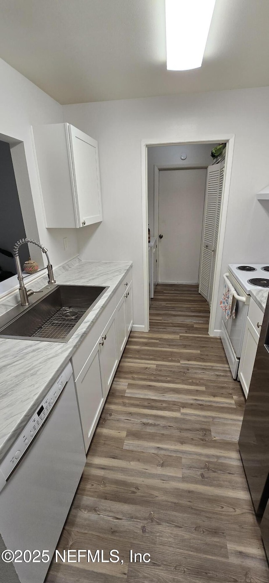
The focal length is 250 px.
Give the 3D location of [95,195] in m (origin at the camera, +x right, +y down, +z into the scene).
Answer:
(-0.38, -0.93, 2.46)

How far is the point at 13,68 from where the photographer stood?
1667 millimetres

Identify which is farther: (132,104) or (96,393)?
(132,104)

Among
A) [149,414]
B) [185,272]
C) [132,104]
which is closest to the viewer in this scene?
[149,414]

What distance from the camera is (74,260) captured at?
2.71m

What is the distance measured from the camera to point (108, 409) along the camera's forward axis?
1987 millimetres

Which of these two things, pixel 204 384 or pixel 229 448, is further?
pixel 204 384

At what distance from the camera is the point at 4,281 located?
1.82 m

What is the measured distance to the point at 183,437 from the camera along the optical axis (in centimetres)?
175

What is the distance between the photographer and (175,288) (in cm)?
447

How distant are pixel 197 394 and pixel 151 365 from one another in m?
0.53

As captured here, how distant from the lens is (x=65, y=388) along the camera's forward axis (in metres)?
1.18

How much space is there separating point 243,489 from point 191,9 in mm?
2423

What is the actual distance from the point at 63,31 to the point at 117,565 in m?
2.65

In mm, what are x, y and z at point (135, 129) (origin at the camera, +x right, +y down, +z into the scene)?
(6, -1513, 2371)

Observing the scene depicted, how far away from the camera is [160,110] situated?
2277 mm

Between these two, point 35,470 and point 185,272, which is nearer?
point 35,470

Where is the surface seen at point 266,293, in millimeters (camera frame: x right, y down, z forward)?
(938, 12, 1800)

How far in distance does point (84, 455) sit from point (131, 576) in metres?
0.56

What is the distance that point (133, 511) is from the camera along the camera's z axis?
1359 mm

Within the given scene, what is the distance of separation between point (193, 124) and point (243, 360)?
2086mm

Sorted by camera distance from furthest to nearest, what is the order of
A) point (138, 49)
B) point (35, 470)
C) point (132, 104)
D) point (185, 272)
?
point (185, 272)
point (132, 104)
point (138, 49)
point (35, 470)

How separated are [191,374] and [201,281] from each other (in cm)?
213
